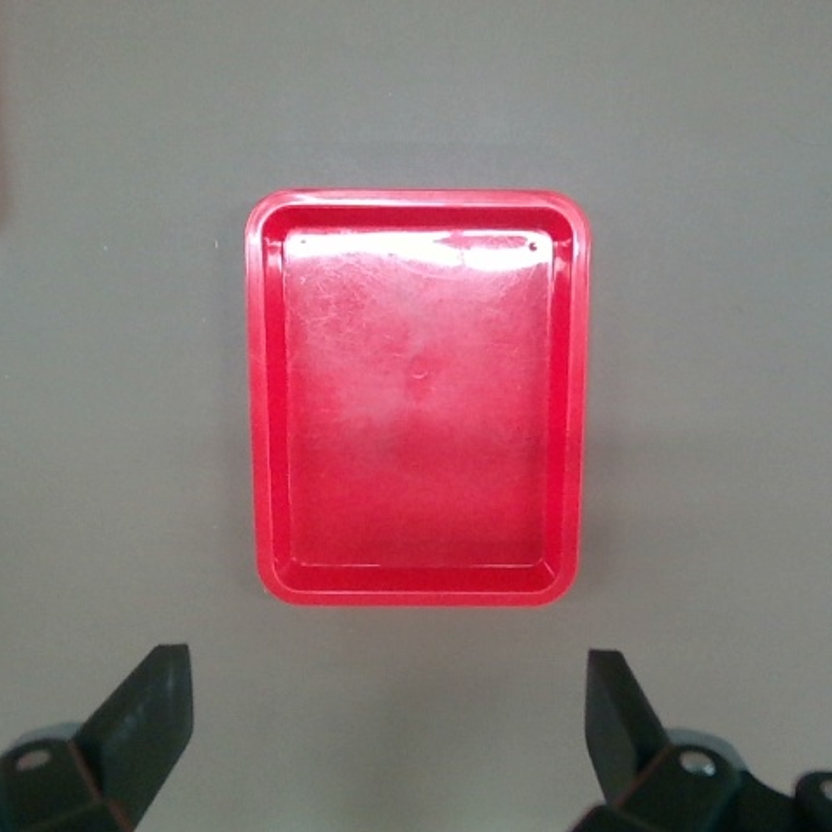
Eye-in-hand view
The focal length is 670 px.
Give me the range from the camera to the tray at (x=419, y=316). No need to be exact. 0.55 m
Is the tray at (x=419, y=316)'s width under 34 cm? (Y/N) Y
